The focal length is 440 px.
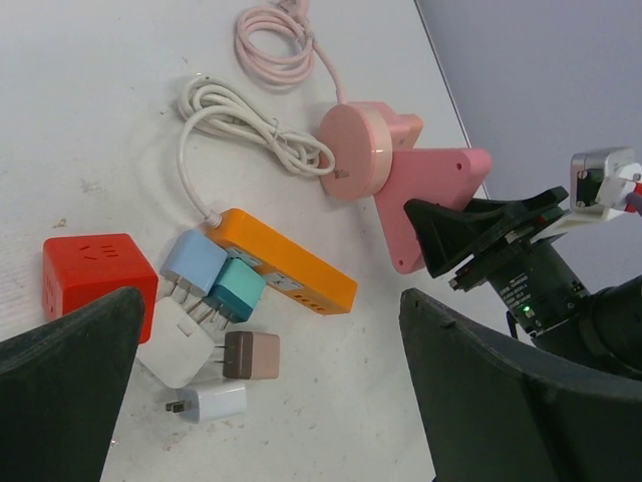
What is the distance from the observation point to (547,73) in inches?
28.42

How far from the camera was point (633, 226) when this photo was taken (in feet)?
2.343

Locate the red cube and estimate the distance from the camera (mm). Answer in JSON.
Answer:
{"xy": [88, 271], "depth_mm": 257}

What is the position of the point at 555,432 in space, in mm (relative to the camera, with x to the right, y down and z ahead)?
(34, 28, 65)

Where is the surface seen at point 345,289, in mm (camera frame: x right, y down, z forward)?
(23, 48, 433)

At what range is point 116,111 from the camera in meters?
0.364

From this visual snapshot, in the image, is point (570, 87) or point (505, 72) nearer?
point (570, 87)

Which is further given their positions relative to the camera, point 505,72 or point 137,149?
point 505,72

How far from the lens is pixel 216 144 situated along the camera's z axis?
0.427m

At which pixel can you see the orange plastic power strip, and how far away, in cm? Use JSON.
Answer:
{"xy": [283, 256], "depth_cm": 39.4}

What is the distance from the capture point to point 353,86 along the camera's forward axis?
59.1cm

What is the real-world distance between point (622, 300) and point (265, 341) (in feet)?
0.877

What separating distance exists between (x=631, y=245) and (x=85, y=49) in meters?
0.802

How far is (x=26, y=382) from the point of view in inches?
3.14

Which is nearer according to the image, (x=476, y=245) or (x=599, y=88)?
(x=476, y=245)

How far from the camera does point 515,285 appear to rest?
1.170ft

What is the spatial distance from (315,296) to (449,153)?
179mm

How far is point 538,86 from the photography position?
28.95 inches

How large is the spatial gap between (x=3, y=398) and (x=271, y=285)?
360mm
